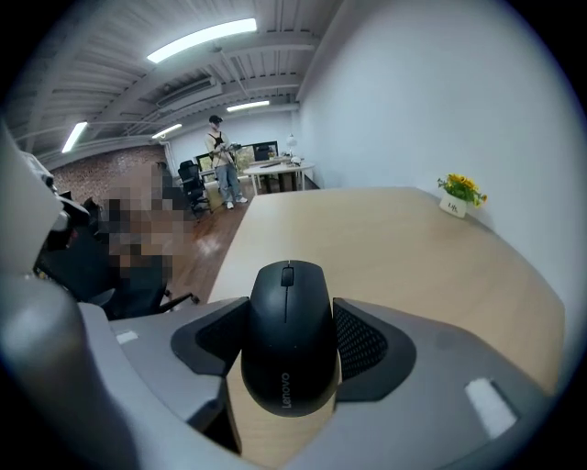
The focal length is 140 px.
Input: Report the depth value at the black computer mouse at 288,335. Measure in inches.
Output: approx. 3.3 in
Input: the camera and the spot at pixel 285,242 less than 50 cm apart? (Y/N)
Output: Y
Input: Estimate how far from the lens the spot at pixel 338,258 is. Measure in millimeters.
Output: approx. 277 mm
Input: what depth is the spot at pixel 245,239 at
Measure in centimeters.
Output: approx. 36.6 cm
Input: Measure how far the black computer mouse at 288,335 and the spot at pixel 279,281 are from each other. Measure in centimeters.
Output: approx. 4.0 cm
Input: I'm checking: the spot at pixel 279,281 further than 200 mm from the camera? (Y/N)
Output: N
